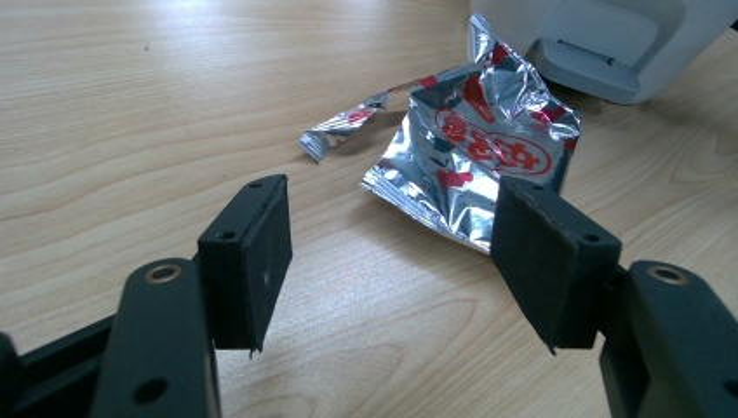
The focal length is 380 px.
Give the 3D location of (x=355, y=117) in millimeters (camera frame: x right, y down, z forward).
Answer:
(-7, -47, 193)

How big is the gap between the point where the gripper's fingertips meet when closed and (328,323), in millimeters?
62

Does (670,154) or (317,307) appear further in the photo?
(670,154)

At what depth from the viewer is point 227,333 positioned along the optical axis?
3.08 inches

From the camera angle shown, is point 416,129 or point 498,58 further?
point 498,58

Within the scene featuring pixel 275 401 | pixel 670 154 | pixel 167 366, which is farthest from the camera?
pixel 670 154

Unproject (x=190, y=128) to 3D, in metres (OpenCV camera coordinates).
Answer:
(-0.088, -0.040, 0.185)

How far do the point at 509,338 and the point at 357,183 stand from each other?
0.315 ft

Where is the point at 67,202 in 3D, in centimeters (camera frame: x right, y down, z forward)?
(-12.0, -0.3, 14.9)

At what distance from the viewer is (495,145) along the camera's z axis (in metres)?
0.205

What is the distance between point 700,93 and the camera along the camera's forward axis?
32.8 cm

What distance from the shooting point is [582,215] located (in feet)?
0.281

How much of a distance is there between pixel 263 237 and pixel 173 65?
17.5cm

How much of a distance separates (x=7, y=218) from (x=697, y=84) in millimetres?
488

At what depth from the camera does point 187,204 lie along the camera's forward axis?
160 millimetres

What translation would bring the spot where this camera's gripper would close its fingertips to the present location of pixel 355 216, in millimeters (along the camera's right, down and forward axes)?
(-11, 8, 66)

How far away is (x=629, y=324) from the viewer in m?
0.068

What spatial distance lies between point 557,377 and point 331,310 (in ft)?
0.304

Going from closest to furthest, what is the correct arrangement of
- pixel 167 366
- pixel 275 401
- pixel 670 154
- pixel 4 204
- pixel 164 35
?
pixel 167 366
pixel 275 401
pixel 4 204
pixel 164 35
pixel 670 154

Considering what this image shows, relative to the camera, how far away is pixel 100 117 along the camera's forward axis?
177 mm

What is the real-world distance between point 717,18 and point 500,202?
0.242 m

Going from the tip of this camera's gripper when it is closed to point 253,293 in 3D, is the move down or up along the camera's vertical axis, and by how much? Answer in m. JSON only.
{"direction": "down", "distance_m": 0.022}

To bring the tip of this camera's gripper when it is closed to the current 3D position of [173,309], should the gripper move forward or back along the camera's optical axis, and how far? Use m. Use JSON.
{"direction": "back", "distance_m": 0.046}

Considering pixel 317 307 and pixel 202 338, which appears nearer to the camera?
pixel 202 338

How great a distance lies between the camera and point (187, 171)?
0.169 meters

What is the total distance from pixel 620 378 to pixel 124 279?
5.94 inches

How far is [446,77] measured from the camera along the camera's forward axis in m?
0.199
